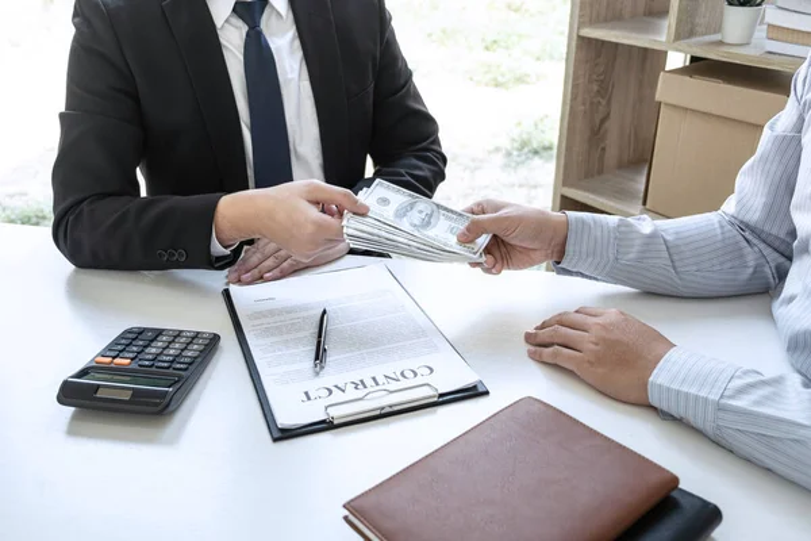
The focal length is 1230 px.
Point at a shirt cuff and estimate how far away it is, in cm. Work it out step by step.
Location: (690, 387)
Endpoints: (653, 372), (719, 399)
Size in pixels = √((719 - 653)² + (399 - 372)²) = 71 px
Actual size ≈ 6.8 cm
Depth = focal length × actual size / size in pixels = 1230 × 6.8 / 71 = 117.8 cm
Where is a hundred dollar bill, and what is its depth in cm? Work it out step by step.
Location: (419, 218)
Endpoints: (362, 192), (484, 246)
Size in pixels = √((484 - 362)² + (246 - 192)²) = 133 px
Actual size ≈ 15.1 cm
Depth = focal length × actual size / size in pixels = 1230 × 15.1 / 133 = 139.6 cm
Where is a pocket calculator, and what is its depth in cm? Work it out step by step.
Location: (141, 371)
Endpoints: (57, 399), (218, 342)
Size in pixels = √((218 - 57)² + (399 - 342)²) = 171 px
Actual size ≈ 16.7 cm
Depth = focal length × actual size / size in pixels = 1230 × 16.7 / 171 = 120.1 cm
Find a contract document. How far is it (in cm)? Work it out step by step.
Location: (352, 342)
Endpoints: (243, 332), (473, 372)
Size in pixels = √((473 - 243)² + (372 - 332)²) = 233 px
Actual size ≈ 24.3 cm
Depth = focal length × actual size / size in pixels = 1230 × 24.3 / 233 = 128.3 cm
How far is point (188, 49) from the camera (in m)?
1.546
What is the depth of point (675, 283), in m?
1.391
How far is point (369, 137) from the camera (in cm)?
176.7
